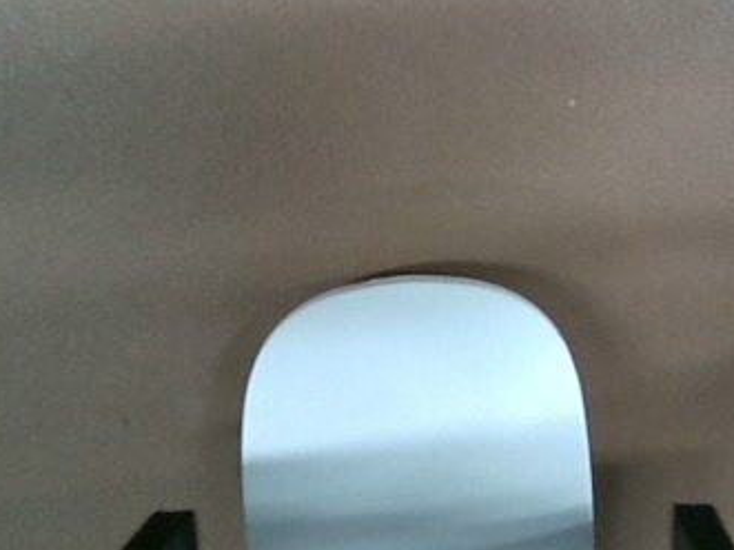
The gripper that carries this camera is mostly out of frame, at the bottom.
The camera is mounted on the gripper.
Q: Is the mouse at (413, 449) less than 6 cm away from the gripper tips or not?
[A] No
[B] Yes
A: B
